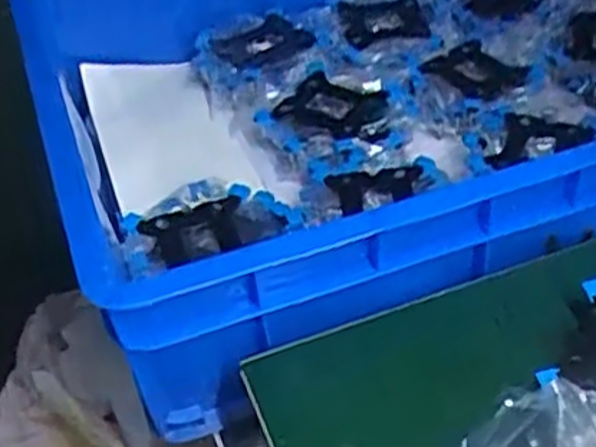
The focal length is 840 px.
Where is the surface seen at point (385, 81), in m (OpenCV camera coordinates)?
(0.071, -0.113, 0.679)

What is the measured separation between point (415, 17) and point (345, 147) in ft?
0.59

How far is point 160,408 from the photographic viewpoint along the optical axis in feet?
1.71

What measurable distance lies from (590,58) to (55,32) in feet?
1.43

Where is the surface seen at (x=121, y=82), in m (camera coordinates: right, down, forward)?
(-0.148, -0.118, 0.751)

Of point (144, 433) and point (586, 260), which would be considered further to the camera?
point (144, 433)

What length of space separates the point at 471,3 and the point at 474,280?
33.1 cm

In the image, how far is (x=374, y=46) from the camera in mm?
723

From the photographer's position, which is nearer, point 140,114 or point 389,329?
point 389,329

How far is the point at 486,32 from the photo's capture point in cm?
72.5

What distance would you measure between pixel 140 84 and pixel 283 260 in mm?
347

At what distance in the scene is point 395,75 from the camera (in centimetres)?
68.5

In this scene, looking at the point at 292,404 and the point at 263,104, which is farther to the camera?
the point at 263,104

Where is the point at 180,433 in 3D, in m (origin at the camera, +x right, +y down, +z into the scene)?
(-0.074, 0.132, 0.537)

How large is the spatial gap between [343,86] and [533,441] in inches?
14.20

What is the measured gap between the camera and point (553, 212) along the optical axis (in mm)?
516

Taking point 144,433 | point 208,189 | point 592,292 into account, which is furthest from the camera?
point 144,433

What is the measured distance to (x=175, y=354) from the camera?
488 millimetres

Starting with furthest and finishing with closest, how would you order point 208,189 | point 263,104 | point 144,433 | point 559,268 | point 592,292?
point 144,433 > point 263,104 > point 208,189 > point 559,268 > point 592,292

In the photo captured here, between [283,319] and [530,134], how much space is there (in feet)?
0.82

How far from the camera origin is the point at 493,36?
2.356 ft

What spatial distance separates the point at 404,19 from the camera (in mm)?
741

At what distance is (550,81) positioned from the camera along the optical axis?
2.262 ft
